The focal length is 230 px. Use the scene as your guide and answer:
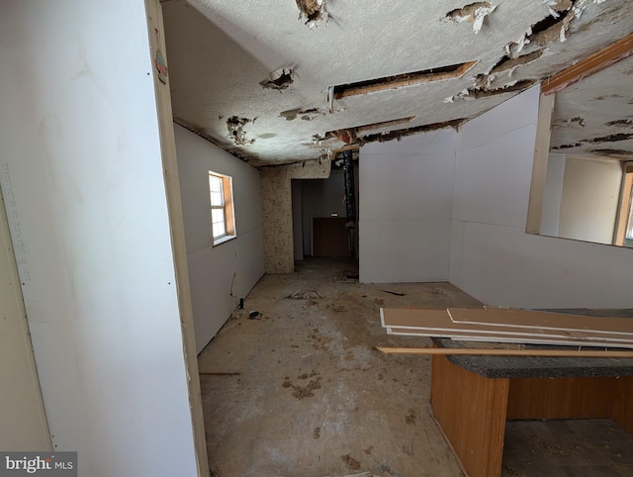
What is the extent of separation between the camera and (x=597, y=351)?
40.1 inches

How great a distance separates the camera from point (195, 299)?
7.35 feet

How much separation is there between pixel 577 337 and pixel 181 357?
5.74ft

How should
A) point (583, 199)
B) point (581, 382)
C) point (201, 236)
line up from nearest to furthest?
point (581, 382) < point (201, 236) < point (583, 199)

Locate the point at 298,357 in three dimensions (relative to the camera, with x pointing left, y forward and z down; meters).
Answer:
(0.17, 2.24, 1.14)

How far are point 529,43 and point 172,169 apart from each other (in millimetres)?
2370

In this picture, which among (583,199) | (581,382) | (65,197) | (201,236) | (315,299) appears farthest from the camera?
(583,199)

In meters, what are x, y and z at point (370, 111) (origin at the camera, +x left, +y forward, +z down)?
(-0.54, 2.33, -1.26)

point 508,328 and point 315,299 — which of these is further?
point 315,299

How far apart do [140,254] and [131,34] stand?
29.9 inches

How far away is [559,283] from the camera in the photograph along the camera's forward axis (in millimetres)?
2195

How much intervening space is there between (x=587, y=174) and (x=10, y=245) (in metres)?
7.65

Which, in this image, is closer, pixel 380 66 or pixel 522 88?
pixel 380 66

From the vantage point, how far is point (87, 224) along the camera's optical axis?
0.89 meters

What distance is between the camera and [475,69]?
1.84 meters

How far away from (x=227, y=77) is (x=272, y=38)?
0.41 m

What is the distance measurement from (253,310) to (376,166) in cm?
307

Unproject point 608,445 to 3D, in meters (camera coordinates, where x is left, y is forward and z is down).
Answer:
(-1.66, 1.33, 1.18)

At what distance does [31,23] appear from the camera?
2.62 ft

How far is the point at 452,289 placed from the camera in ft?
12.8

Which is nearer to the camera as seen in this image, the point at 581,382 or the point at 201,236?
the point at 581,382

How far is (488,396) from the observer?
104 centimetres

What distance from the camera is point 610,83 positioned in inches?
78.8
